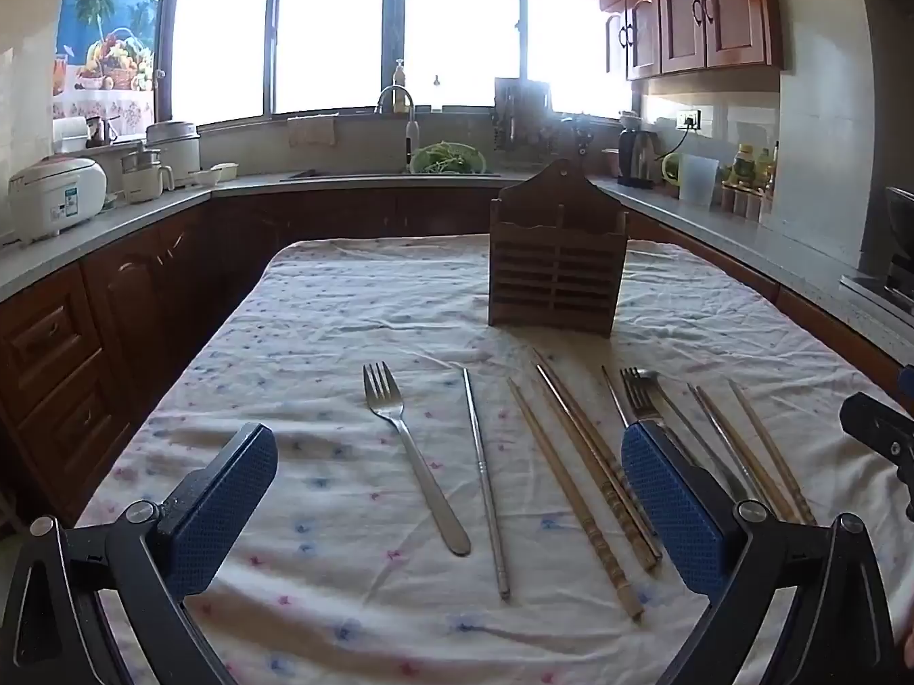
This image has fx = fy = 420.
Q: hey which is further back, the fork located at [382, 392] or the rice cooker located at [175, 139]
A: The rice cooker.
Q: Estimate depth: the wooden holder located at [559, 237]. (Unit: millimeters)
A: 417 millimeters.
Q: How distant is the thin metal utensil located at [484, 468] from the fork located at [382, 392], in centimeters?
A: 11.6 centimeters.
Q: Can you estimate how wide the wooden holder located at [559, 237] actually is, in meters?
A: 0.143 meters.
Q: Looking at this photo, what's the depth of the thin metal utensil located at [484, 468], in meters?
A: 0.263 meters.
